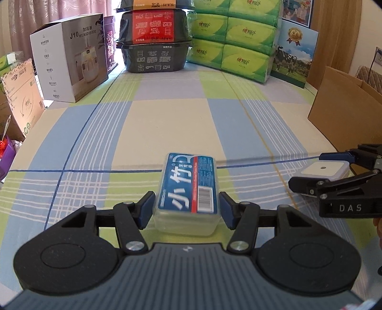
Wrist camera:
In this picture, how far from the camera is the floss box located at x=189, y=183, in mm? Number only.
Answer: 144
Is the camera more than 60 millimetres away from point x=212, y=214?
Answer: Yes.
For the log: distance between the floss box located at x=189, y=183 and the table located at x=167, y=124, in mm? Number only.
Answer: 149
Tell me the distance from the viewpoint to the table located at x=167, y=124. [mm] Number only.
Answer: 272
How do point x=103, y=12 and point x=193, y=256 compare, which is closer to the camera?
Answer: point x=193, y=256
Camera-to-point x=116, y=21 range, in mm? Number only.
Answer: 363
